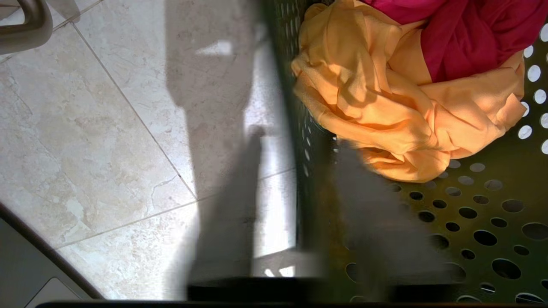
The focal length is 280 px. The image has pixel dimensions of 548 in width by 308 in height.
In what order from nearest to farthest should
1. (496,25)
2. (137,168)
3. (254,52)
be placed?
(496,25) < (254,52) < (137,168)

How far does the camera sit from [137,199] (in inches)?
23.53

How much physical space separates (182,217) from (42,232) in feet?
1.127

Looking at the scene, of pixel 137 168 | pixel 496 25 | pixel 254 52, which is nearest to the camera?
pixel 496 25

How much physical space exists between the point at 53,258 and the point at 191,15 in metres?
0.674

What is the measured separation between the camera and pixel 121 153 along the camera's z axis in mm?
542

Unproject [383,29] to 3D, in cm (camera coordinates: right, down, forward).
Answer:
(10.7, -11.9, 26.1)

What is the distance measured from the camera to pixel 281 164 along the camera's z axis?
54.7 centimetres

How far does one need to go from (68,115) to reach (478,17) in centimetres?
61.4

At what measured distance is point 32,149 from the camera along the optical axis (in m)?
0.543

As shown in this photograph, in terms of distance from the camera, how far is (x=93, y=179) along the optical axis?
0.574m

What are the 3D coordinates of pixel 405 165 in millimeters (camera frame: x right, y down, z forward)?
(141, 10, 289)

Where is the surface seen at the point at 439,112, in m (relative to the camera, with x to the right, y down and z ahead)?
(0.163, -0.042, 0.265)

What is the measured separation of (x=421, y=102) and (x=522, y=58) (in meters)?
0.102

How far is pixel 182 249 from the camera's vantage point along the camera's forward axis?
65.8cm

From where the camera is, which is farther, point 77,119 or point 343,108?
point 77,119

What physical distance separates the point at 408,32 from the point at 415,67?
3.7cm

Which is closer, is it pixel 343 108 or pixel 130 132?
pixel 343 108

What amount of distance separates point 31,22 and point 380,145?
0.431 m

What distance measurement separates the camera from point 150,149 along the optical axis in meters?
0.538

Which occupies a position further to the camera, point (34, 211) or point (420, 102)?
point (34, 211)

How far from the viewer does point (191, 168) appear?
55.5 centimetres

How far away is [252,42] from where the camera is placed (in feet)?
1.447
